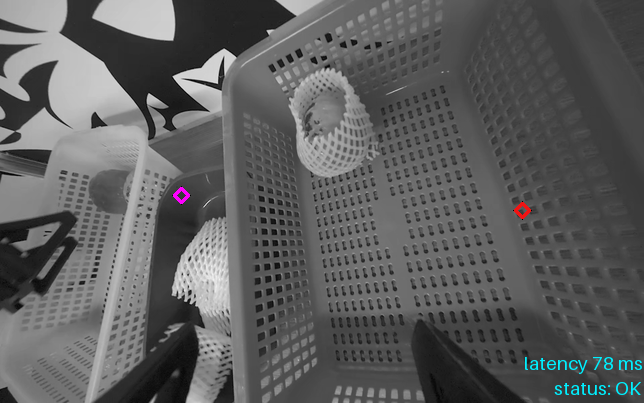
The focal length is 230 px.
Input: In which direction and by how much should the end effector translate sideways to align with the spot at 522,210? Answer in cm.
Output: Right: 17.2 centimeters.
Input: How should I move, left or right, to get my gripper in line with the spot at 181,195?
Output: Left.
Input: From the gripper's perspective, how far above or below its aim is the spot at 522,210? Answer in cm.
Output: Up: 0.1 centimeters.
